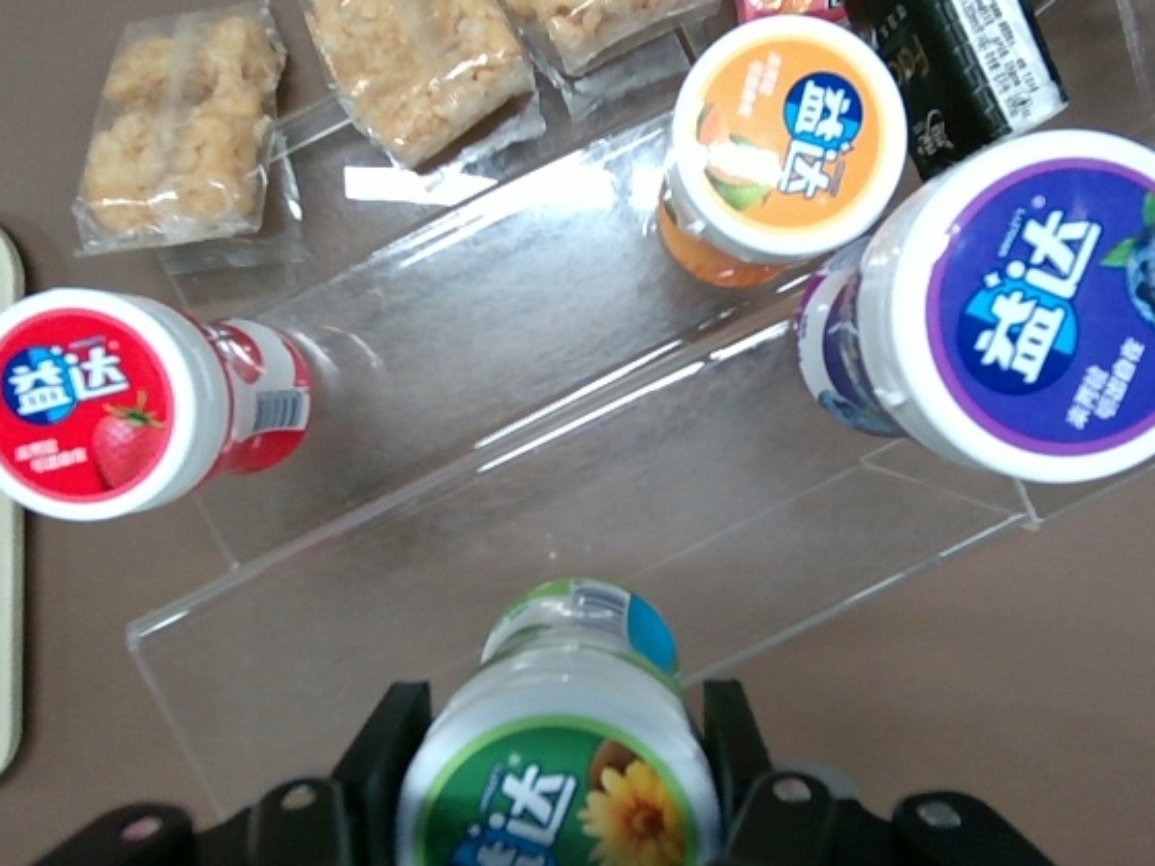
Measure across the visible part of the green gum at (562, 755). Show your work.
Physical size ≈ 4.7 cm
Edges: (414, 755), (703, 755)
Size in pixels = 703 - 414 = 289 px
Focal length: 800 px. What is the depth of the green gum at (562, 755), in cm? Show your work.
Depth = focal length · physical size / size in pixels = 800 · 4.7 / 289 = 13.0 cm
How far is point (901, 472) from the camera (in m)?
0.21
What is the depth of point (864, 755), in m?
0.36
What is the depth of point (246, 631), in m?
0.21
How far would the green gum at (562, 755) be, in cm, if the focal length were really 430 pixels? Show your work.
Depth = focal length · physical size / size in pixels = 430 · 4.7 / 289 = 7.0 cm
